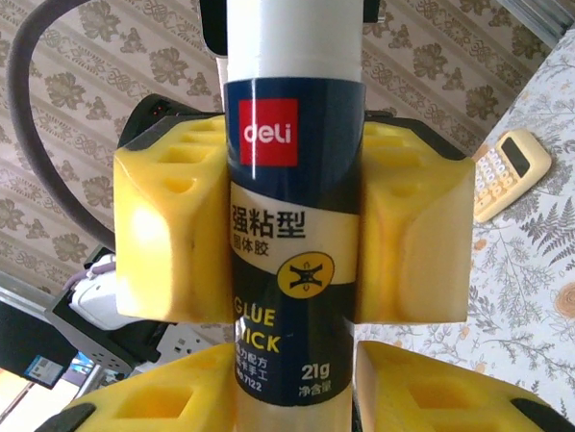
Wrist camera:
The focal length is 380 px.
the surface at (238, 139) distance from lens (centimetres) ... 6.2
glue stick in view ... true
